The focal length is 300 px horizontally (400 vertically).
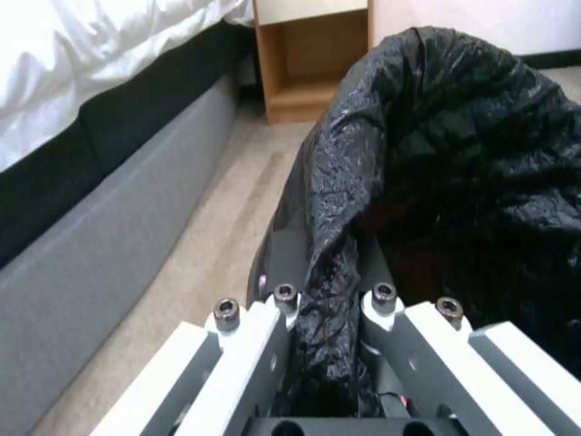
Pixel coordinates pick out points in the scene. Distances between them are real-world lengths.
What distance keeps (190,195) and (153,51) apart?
10.81 inches

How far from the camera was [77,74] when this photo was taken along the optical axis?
448 mm

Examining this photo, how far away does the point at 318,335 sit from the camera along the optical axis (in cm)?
9.4

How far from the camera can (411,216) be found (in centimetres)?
19.4

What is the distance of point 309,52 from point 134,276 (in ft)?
3.40

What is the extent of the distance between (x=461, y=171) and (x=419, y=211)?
0.098 ft

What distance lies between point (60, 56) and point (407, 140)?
1.577ft

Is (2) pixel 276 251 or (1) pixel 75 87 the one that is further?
(1) pixel 75 87

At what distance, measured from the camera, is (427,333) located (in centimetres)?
7.9

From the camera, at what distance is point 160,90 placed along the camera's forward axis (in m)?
0.68

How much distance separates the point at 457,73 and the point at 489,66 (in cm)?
2.0

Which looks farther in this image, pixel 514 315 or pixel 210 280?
pixel 210 280

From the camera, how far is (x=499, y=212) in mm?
187

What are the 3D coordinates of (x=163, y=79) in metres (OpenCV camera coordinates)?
(-0.297, -0.246, 0.684)

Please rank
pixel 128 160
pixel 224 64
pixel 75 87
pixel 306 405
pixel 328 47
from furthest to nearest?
pixel 328 47 → pixel 224 64 → pixel 128 160 → pixel 75 87 → pixel 306 405

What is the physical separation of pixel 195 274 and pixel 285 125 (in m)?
0.65

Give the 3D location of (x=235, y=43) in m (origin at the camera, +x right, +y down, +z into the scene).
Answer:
(-0.203, -0.479, 1.066)

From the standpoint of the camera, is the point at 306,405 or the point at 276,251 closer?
the point at 306,405

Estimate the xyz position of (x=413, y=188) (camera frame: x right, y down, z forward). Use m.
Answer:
(0.074, -0.015, 0.182)

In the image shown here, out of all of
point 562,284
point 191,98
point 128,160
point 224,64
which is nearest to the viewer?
point 562,284

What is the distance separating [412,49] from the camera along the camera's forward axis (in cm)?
14.0

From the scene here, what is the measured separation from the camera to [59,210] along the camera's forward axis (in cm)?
46.6

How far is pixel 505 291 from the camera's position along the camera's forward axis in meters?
0.20
